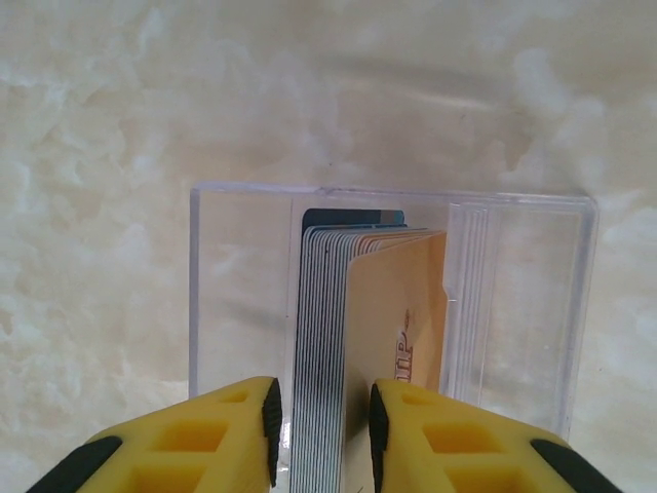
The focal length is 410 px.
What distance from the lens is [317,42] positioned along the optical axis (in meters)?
0.156

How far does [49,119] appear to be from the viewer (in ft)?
0.625

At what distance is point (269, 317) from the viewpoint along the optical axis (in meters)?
0.173

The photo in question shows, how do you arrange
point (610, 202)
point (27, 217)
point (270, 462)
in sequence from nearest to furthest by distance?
point (270, 462) < point (610, 202) < point (27, 217)

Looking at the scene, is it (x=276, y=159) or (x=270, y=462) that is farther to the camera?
(x=276, y=159)

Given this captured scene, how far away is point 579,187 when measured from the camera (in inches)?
5.47

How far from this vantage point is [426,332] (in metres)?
0.131

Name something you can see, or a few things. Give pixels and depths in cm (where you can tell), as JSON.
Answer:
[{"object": "clear plastic stand", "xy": [235, 288]}, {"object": "orange-tan card", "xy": [395, 318], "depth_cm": 10.4}]

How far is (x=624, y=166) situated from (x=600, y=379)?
2.96 inches

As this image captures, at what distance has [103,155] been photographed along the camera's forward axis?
0.608 feet

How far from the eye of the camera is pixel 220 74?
167 mm

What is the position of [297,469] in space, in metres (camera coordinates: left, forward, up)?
(0.005, 0.088, -0.048)

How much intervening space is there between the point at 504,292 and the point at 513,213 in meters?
0.029

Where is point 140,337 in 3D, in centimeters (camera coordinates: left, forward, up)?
(8.6, 19.1, -4.1)

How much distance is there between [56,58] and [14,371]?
16.2 centimetres

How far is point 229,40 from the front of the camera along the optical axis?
0.164 metres

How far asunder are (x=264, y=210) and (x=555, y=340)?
0.401ft

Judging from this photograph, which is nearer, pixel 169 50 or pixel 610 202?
pixel 610 202
